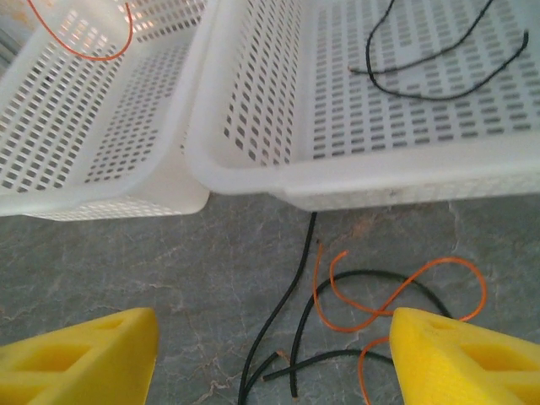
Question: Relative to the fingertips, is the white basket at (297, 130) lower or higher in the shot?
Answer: higher

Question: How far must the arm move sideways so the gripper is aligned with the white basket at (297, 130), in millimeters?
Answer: right: 20

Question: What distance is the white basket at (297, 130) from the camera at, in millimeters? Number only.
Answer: 286

